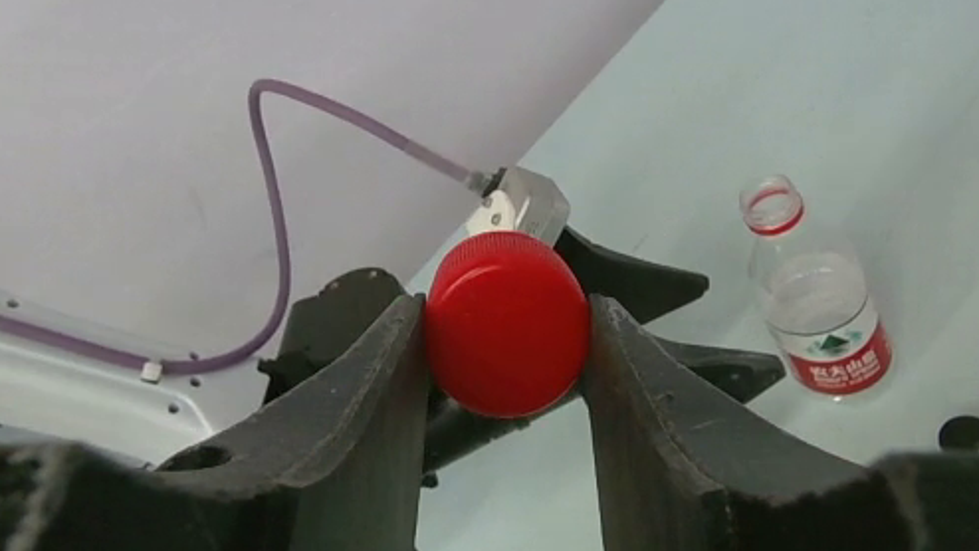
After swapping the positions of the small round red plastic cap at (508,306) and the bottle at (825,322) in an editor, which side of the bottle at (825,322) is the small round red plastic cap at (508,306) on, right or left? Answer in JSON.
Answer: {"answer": "right"}
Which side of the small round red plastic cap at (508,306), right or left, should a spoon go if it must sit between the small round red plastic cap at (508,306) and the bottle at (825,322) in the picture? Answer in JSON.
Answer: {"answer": "right"}
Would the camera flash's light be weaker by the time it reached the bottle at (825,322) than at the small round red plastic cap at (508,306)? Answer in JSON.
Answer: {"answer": "yes"}
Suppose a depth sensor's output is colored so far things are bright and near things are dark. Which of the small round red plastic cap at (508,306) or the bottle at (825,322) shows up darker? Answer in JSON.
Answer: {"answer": "the small round red plastic cap"}
